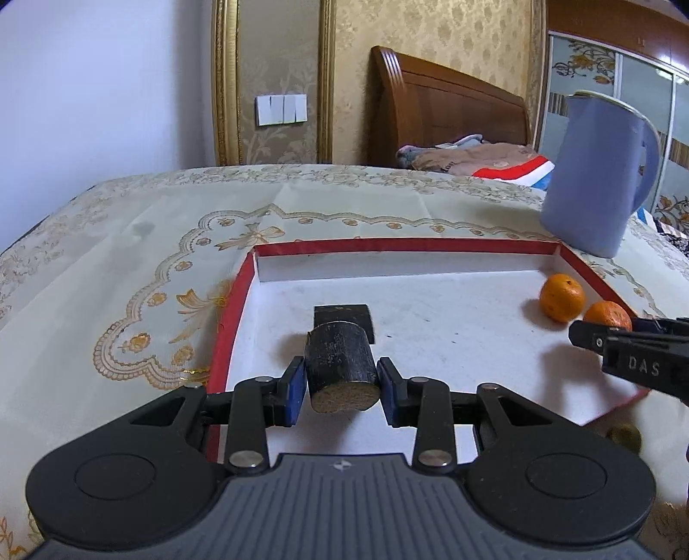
Query: Camera distance of the red-rimmed white tray at <387, 247>? A rough figure will do. Write numbers in words.
Result: twenty-seven centimetres
Query: the depth at point <600, 359>? A rough figure will do. Write numbers in words.
Result: twenty centimetres
Query: How far does the red-rimmed white tray at <387, 247> sit from point <248, 104>? A rough figure will do. Write numbers in words.
Result: seventy-five centimetres
Query: Measure point <600, 359> to point <517, 298>, straight line. A rough figure will do. Write numbers in words.
Result: ten centimetres
